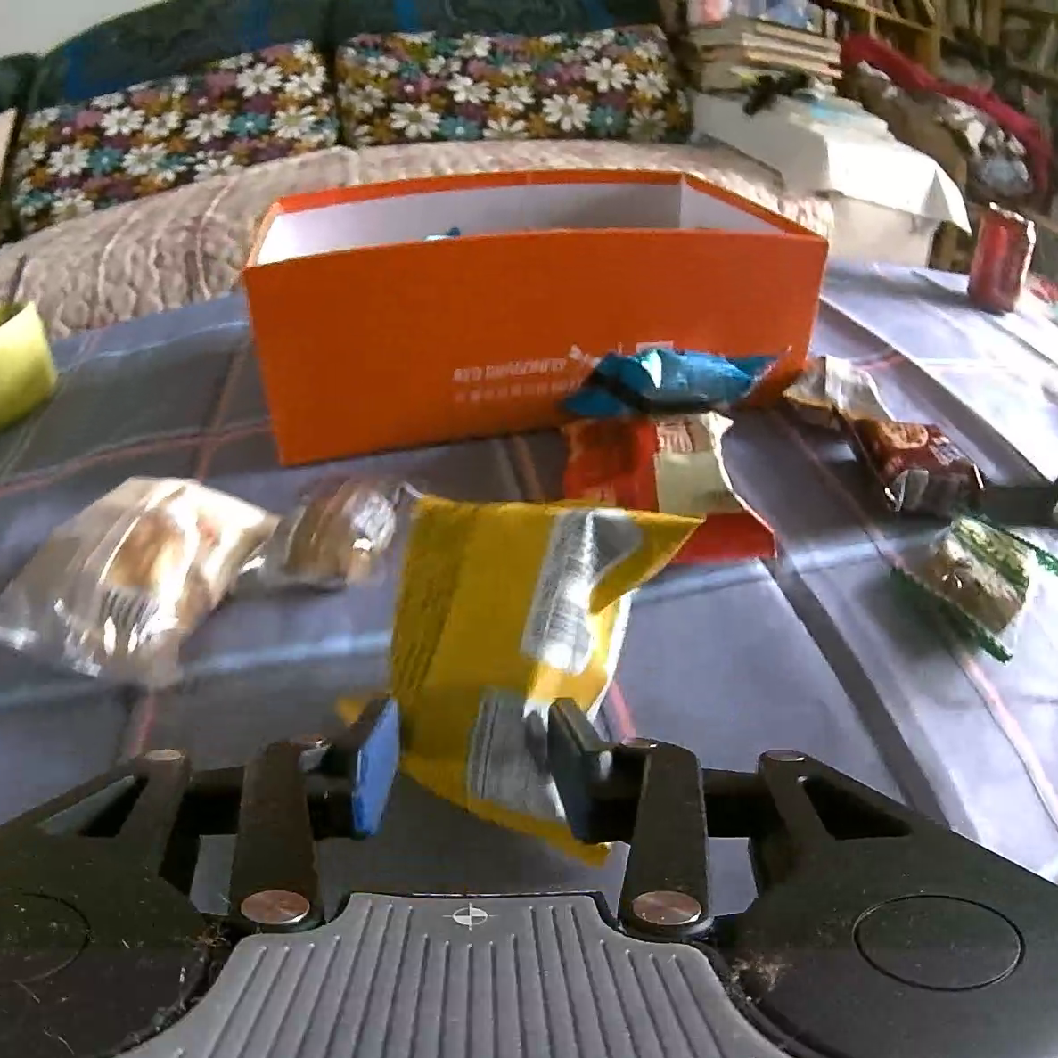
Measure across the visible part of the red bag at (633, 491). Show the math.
Actual size: about 6.6 cm
Edges: (565, 495), (731, 487)
Size in the image = sqrt((731 - 565)^2 + (495 - 487)^2) = 166 px
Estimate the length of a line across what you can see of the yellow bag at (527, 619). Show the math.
Actual size: about 7.1 cm
Edges: (474, 812), (559, 506)
Size in the image = sqrt((559 - 474)^2 + (812 - 506)^2) = 318 px
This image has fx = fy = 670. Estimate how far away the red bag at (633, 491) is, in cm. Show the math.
Depth = focal length * actual size / size in the image = 670 * 6.6 / 166 = 26.6 cm
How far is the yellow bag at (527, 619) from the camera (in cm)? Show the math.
Depth = focal length * actual size / size in the image = 670 * 7.1 / 318 = 15.0 cm
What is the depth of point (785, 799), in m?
0.080
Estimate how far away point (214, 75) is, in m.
1.048
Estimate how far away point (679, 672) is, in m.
0.218
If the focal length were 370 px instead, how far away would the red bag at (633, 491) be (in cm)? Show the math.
Depth = focal length * actual size / size in the image = 370 * 6.6 / 166 = 14.7 cm
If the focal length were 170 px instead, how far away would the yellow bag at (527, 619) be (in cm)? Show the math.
Depth = focal length * actual size / size in the image = 170 * 7.1 / 318 = 3.8 cm
